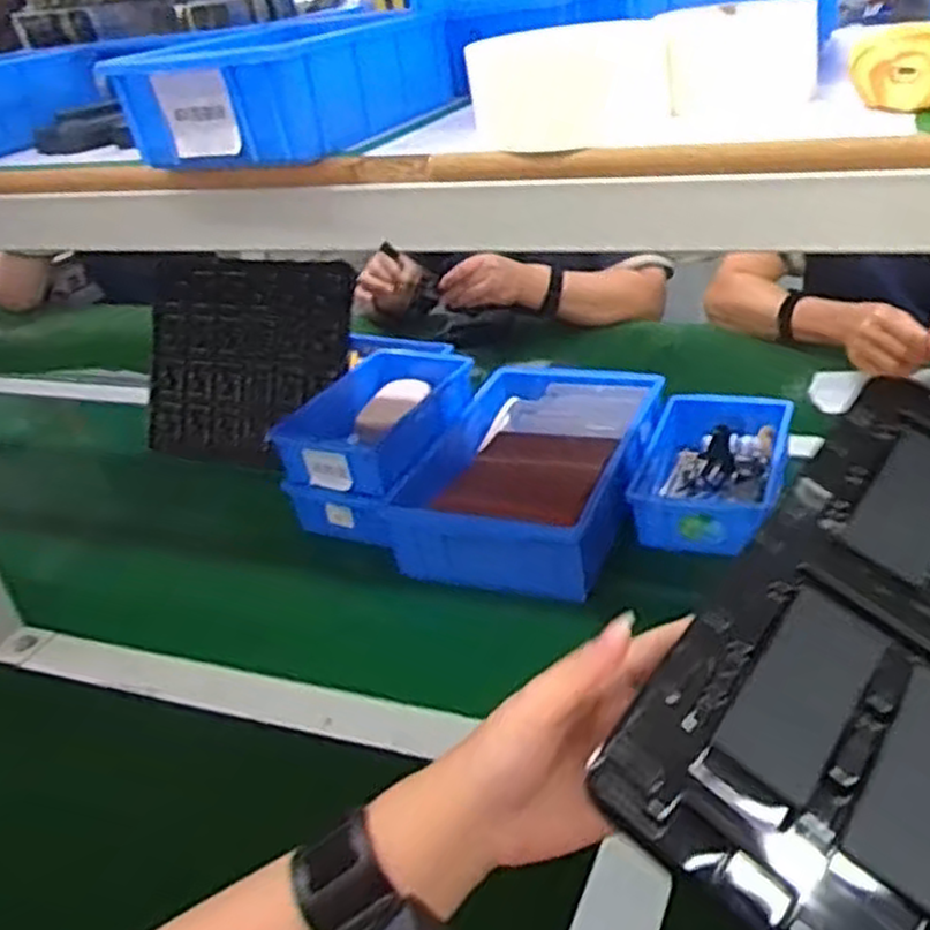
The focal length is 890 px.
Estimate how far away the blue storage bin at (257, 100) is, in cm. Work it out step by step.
Endpoints: (125, 121), (452, 62)
Actual size ≈ 21.3 cm
Apparent size = √((452 − 125)² + (121 − 62)²) = 332 px
Depth = focal length × actual size ÷ apparent size = 890 × 21.3 ÷ 332 = 57.1 cm
